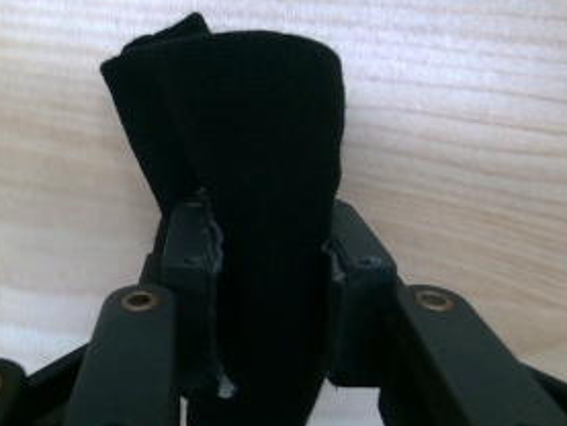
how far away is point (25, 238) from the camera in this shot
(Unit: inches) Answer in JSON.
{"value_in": 4.5}
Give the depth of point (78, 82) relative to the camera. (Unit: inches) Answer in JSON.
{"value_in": 4.2}
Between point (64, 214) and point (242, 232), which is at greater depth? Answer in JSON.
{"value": "point (64, 214)"}
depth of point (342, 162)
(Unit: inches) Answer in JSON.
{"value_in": 4.6}
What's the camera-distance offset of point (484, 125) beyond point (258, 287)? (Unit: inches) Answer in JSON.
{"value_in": 1.2}
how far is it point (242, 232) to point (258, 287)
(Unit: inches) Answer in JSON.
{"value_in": 0.4}
